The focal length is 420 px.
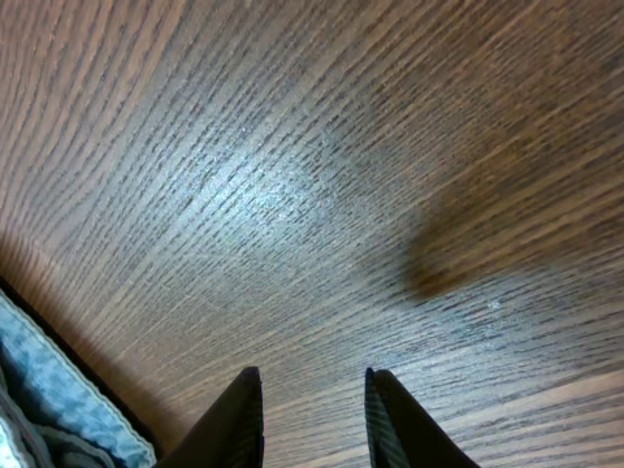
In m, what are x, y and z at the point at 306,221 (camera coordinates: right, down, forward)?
(-0.001, -0.003, 0.105)

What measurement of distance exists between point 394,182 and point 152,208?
0.07 meters

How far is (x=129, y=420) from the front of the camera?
8.09 inches

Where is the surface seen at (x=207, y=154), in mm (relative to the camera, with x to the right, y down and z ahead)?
(-27, -20, 108)

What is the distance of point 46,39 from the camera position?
113 mm

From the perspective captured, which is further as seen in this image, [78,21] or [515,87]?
[78,21]

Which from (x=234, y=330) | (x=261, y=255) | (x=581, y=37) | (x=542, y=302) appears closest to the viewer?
(x=581, y=37)

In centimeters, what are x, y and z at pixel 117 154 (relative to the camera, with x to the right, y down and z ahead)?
(-5.6, -2.3, 12.2)

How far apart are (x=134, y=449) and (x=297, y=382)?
0.388 feet

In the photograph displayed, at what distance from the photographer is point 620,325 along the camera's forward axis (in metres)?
0.08

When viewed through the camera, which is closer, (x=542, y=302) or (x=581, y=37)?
(x=581, y=37)

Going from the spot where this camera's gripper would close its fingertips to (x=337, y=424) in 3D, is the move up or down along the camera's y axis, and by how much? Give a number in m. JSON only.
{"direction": "down", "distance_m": 0.028}

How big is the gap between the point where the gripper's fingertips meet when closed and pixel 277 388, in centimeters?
5.2

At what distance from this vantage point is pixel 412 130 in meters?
0.08

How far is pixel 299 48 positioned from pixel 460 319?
70mm

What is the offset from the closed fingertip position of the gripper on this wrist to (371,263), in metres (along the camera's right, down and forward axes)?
(0.012, -0.027, 0.007)

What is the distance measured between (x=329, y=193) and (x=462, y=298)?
0.04m

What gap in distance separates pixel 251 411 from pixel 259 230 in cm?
4.9

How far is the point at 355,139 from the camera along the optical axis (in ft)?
0.29

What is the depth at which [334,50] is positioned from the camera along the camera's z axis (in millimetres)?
82

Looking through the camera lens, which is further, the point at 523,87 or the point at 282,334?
the point at 282,334

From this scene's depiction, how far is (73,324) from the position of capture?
0.602 ft

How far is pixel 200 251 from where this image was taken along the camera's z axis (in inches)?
4.97

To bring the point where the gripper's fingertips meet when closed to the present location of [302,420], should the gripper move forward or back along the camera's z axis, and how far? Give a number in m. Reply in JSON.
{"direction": "forward", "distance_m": 0.050}

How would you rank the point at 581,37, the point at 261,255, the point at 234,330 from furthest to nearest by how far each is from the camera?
the point at 234,330, the point at 261,255, the point at 581,37

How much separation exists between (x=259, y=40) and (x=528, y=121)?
0.182ft

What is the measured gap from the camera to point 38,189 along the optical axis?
0.483ft
